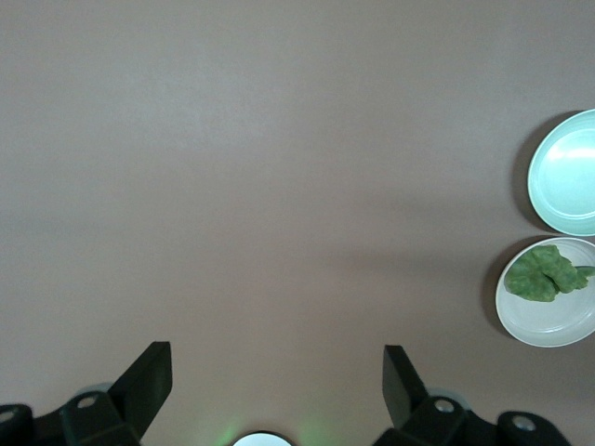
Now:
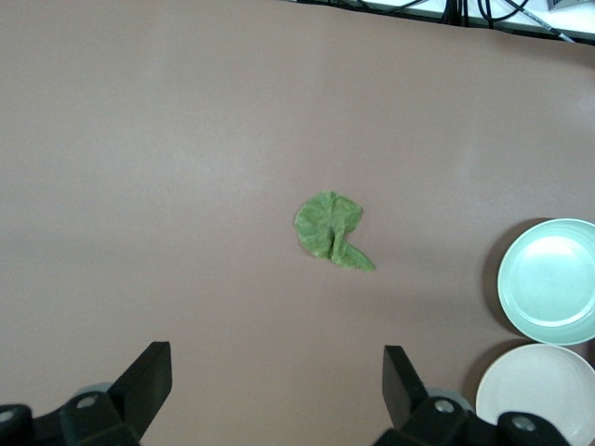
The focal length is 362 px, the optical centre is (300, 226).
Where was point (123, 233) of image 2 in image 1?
[155, 145]
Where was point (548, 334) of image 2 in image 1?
[574, 227]
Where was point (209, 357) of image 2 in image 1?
[247, 261]
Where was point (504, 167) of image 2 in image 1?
[541, 58]
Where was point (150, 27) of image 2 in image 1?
out of view
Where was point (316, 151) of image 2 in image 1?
[346, 50]
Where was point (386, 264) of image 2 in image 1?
[416, 164]
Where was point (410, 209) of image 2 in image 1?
[442, 107]
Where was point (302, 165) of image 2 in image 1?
[332, 65]
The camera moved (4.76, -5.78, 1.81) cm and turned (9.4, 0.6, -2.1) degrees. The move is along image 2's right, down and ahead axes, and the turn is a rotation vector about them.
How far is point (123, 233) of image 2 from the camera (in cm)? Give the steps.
Same point in image 1: (155, 145)
Lens distortion: small
Without the rotation = (155, 145) rotated by (-9.4, -0.6, 2.1) degrees = (156, 200)
Disparity in x = 156 - 123 = 33 px
Pixels from centre = 156 - 300 = -144 px
Depth = (focal length · move right - pixels from centre · move ahead) / disparity = (362 · 4.76 - (-144) · 1.81) / 33 = (1723.12 - (-260.64)) / 33 = 1983.76 / 33 = 60.1 cm
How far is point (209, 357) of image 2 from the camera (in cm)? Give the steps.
Same point in image 1: (247, 261)
Lens distortion: small
Without the rotation = (247, 261) rotated by (-9.4, -0.6, 2.1) degrees = (239, 320)
Disparity in y = 320 - 357 = -37 px
Pixels from centre = 320 - 226 = 94 px
Depth = (focal length · move down - pixels from centre · move ahead) / disparity = (362 · (-5.78) - 94 · 1.81) / (-37) = (-2092.36 - 170.14) / (-37) = -2262.5 / (-37) = 61.1 cm
